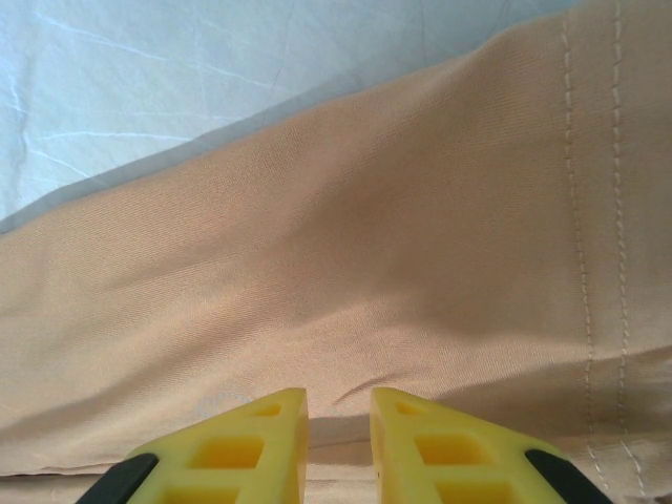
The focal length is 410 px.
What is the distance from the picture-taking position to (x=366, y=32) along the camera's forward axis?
0.271ft

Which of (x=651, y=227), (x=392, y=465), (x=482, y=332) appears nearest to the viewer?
(x=392, y=465)

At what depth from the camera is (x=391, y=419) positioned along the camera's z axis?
7.3 centimetres

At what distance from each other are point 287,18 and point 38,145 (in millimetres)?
85

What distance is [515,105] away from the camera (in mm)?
80

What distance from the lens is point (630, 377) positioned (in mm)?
98

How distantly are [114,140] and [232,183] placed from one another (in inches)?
1.42

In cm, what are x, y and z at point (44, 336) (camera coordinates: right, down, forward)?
(-11.3, 3.3, 16.1)

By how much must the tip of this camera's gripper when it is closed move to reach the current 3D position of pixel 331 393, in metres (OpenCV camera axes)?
(-0.001, 0.009, 0.037)

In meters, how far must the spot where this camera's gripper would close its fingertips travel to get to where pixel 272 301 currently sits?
0.039

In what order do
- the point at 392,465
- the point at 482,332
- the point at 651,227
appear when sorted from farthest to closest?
the point at 482,332 > the point at 651,227 > the point at 392,465

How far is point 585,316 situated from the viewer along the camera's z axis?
94 millimetres

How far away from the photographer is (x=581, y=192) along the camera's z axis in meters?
0.083

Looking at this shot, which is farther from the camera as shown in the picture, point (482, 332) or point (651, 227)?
point (482, 332)

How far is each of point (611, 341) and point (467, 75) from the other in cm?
7.0

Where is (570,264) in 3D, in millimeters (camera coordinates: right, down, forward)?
(53, 2, 90)

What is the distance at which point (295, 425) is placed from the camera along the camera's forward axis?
7.4 cm

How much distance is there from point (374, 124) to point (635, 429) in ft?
0.333

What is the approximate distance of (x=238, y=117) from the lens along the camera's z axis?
0.321 ft

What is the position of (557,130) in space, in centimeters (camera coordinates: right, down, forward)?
(4.4, -2.4, 7.9)

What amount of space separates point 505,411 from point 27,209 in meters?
0.159

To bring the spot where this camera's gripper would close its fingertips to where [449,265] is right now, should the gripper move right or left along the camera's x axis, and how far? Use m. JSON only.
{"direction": "right", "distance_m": 0.027}

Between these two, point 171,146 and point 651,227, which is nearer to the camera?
point 651,227

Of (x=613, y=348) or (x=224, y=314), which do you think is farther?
(x=224, y=314)

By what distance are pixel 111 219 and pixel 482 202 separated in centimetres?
10.5

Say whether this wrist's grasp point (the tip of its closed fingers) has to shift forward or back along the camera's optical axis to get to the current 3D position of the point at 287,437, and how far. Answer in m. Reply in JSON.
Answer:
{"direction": "back", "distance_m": 0.024}

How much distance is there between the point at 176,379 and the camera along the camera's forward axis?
149 mm
